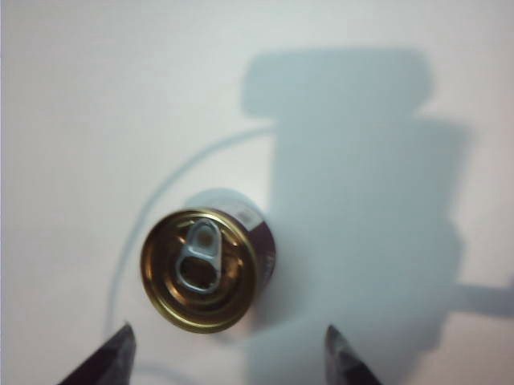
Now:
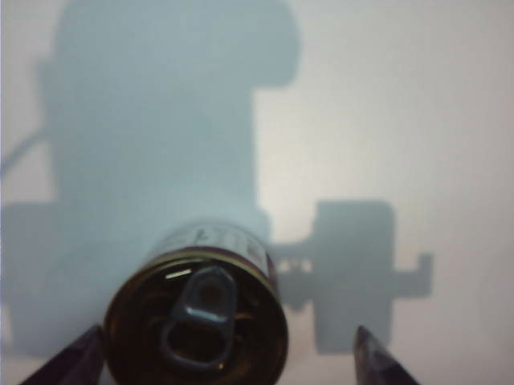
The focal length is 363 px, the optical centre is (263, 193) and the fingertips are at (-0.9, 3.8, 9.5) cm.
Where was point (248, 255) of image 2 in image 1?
[238, 217]
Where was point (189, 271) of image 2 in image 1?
[192, 222]
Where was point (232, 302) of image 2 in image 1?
[218, 247]
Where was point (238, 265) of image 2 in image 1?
[223, 220]
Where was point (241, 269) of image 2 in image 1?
[223, 222]
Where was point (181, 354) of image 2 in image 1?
[189, 282]
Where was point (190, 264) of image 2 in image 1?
[192, 217]
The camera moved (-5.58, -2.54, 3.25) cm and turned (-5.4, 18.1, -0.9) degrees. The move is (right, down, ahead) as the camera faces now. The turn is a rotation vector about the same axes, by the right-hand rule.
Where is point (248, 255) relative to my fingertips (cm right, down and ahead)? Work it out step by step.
Same point in image 1: (238, 217)
Lens distortion: small
Corrected for the turn = (238, 217) rotated by (5.4, -18.1, 0.9) degrees = (116, 182)
Parallax in x = 116 - 248 = -132 px
Pixels from centre = 116 - 263 = -147 px
Depth = (focal length * move right - pixels from centre * move ahead) / parallax = (363 * (-5.58) - (-147) * 3.25) / (-132) = (-2025.54 - (-477.75)) / (-132) = -1547.79 / (-132) = 11.7 cm
Right of the camera = (x - centre x) * depth / focal length = (248 - 263) * 11.7 / 363 = -0.5 cm
Down from the camera = (y - centre y) * depth / focal length = (255 - 193) * 11.7 / 363 = 2.0 cm
Offset = (right, down, depth) - fingertips = (-0.5, 2.0, 11.7) - (-0.9, 3.8, 9.5) = (0.4, -1.8, 2.2) cm
Between the fingers? no
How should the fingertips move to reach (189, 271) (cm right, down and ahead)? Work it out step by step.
Same point in image 1: (192, 222)
Lens distortion: small
Corrected for the turn = (192, 222) rotated by (5.4, -18.1, 0.9) degrees = (61, 187)
Parallax in x = 61 - 189 = -128 px
Pixels from centre = 61 - 263 = -202 px
Depth = (focal length * move right - pixels from centre * move ahead) / parallax = (363 * (-5.58) - (-202) * 3.25) / (-128) = (-2025.54 - (-656.5)) / (-128) = -1369.04 / (-128) = 10.7 cm
Right of the camera = (x - centre x) * depth / focal length = (189 - 263) * 10.7 / 363 = -2.2 cm
Down from the camera = (y - centre y) * depth / focal length = (271 - 193) * 10.7 / 363 = 2.3 cm
Offset = (right, down, depth) - fingertips = (-2.2, 2.3, 10.7) - (-0.9, 3.8, 9.5) = (-1.3, -1.5, 1.2) cm
Between the fingers? no
